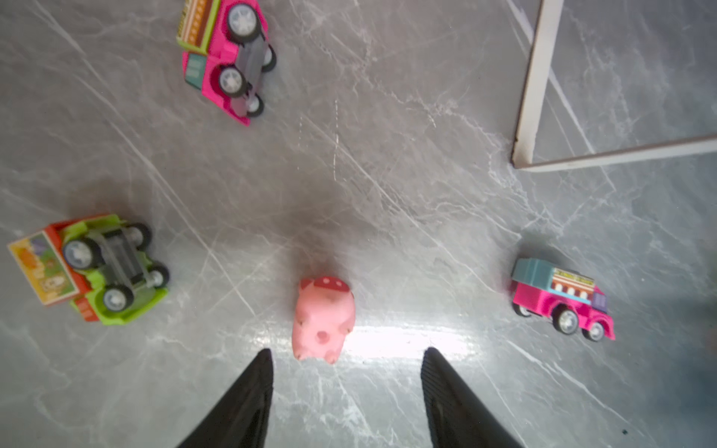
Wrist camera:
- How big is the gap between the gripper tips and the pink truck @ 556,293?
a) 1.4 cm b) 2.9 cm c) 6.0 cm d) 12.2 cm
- d
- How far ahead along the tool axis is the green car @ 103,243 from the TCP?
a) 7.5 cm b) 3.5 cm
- b
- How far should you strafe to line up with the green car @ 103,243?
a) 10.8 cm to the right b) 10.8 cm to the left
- b
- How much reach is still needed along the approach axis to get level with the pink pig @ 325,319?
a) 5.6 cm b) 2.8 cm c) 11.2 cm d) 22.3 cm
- b
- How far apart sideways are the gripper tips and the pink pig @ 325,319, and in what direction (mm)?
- 11 mm to the left
